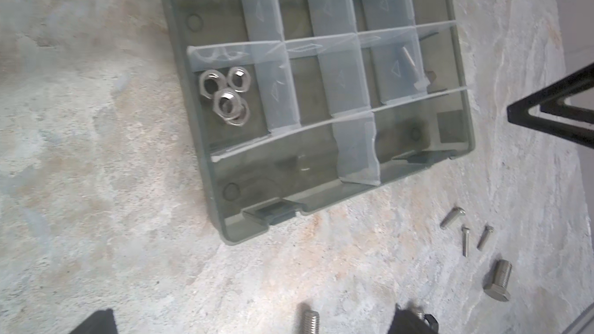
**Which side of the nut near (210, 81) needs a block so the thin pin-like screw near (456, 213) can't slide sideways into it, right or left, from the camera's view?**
right

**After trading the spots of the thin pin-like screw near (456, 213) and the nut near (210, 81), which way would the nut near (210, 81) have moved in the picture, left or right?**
right

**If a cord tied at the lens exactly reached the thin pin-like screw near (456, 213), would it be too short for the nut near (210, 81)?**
no

